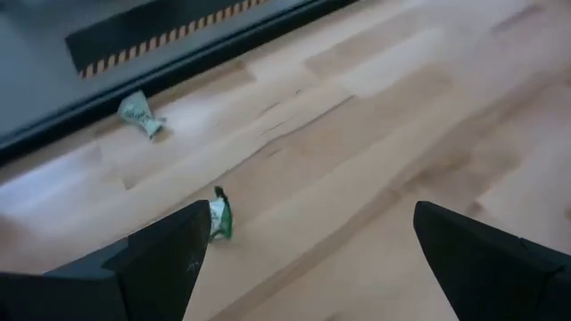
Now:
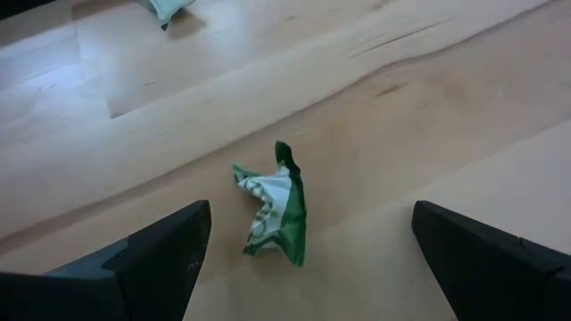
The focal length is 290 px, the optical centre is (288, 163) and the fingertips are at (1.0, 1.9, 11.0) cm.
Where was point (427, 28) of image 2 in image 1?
[290, 119]
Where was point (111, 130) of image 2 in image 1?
[126, 195]
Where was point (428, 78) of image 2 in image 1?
[292, 145]
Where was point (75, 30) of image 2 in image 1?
[98, 145]
